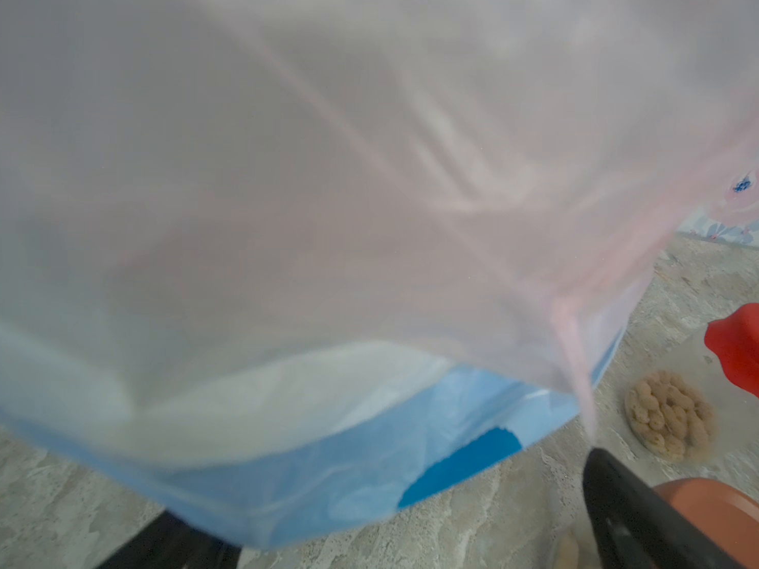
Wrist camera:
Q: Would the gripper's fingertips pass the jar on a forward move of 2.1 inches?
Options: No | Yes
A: No
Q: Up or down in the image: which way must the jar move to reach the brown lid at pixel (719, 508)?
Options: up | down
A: down
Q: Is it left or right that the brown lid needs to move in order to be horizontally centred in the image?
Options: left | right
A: left
